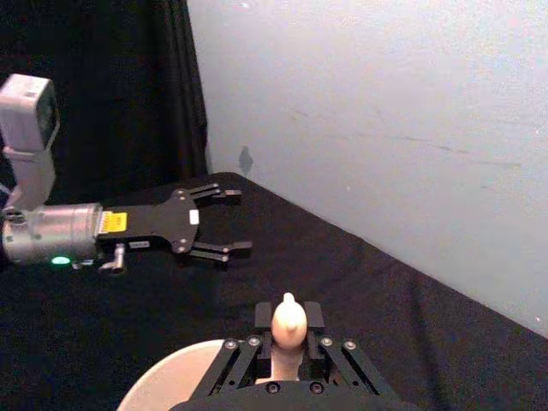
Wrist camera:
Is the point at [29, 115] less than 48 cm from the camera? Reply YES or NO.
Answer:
YES
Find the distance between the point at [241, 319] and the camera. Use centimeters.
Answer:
39.7 cm
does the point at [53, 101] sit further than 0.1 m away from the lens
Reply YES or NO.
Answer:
YES
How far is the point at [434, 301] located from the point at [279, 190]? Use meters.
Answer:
0.396 m
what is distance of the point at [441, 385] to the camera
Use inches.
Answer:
12.1 in
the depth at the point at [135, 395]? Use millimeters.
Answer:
239 mm
